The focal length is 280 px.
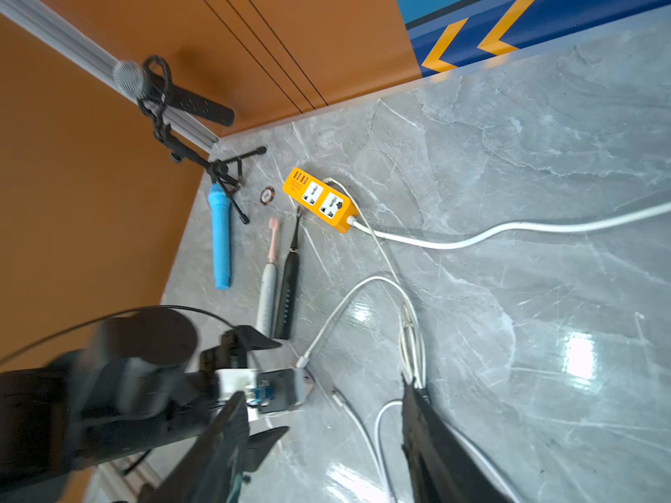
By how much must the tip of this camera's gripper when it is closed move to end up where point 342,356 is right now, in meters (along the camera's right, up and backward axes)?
(0.011, -0.089, -0.304)

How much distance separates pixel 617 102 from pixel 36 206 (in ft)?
3.056

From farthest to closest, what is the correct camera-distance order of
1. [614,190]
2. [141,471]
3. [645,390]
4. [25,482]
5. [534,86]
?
[141,471] > [534,86] > [614,190] > [645,390] > [25,482]

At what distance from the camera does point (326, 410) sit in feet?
1.284

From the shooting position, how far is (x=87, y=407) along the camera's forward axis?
19.9cm

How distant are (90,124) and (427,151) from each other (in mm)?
709

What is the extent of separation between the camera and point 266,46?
1.621 feet

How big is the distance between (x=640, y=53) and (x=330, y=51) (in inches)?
15.77

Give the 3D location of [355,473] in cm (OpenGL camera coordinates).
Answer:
(2.4, -25.1, -35.0)

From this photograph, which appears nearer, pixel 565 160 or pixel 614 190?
pixel 614 190

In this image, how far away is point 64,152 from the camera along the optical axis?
0.564 metres

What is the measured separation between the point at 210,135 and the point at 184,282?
1.303 ft

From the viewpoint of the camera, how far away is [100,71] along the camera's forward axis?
0.594 metres

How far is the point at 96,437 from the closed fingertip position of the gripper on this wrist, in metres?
0.234

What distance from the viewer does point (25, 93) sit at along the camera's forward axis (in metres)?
0.512

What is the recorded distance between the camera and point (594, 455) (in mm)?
254

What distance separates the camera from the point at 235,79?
23.01 inches

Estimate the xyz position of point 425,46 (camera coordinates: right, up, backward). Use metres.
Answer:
(0.141, 0.301, -0.442)

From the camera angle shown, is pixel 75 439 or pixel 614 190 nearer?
pixel 75 439

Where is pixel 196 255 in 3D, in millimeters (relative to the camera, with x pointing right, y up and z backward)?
(-338, -9, -669)

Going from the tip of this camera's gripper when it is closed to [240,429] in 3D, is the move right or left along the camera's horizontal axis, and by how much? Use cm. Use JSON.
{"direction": "left", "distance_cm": 2.6}

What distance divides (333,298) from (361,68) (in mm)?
383

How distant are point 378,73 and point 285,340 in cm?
46.5

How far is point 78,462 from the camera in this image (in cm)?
21.2

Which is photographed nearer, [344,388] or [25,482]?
[25,482]

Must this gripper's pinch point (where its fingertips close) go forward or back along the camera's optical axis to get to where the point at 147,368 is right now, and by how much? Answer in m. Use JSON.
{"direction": "forward", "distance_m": 0.104}

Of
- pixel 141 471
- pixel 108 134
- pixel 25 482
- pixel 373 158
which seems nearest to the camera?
pixel 25 482
